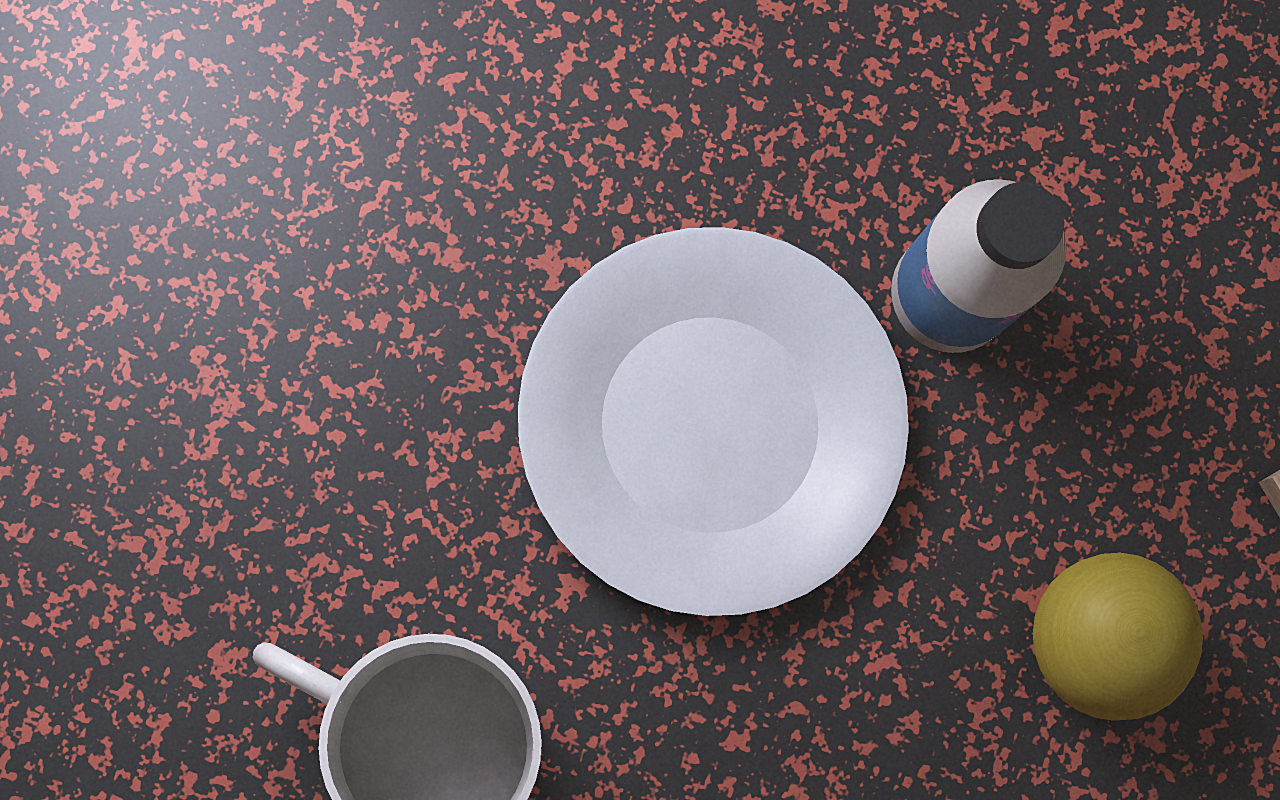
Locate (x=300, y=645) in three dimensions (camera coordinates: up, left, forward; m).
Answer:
(-0.099, 0.137, 0.987)

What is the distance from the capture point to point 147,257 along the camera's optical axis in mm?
1006

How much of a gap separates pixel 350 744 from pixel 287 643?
0.158 ft

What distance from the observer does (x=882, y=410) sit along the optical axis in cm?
100.1

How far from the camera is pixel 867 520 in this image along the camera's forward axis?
992 mm

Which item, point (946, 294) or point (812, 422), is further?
point (812, 422)

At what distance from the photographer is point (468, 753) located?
981 millimetres

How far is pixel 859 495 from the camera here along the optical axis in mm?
997

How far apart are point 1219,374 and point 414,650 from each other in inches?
14.13

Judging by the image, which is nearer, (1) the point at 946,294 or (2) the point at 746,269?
(1) the point at 946,294

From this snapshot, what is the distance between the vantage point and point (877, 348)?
100.3cm

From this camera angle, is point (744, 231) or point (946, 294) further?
point (744, 231)

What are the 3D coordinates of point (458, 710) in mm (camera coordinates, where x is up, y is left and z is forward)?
(-125, 73, 983)

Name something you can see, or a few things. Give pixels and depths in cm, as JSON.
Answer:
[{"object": "plate", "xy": [713, 421], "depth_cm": 100.8}, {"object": "bottle", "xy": [980, 264], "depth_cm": 91.4}]

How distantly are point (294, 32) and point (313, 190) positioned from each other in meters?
0.07

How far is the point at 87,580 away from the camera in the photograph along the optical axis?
98.4 cm

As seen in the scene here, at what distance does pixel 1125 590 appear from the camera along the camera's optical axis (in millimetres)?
950

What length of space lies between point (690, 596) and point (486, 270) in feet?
0.53
